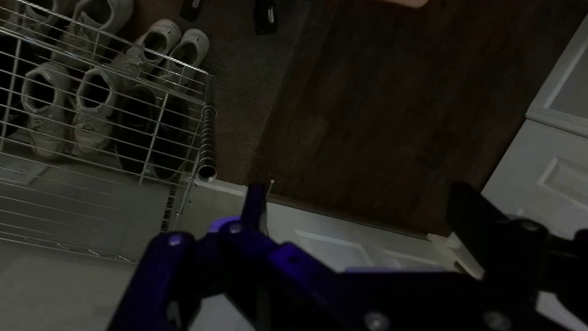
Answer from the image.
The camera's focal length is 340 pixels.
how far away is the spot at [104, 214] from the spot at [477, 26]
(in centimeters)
approx. 156.5 centimeters
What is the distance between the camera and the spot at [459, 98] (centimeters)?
approx. 154.6 centimeters
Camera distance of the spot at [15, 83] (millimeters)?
approx. 798 millimeters
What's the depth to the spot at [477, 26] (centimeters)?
approx. 142.4 centimeters
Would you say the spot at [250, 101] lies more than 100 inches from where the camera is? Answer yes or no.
no
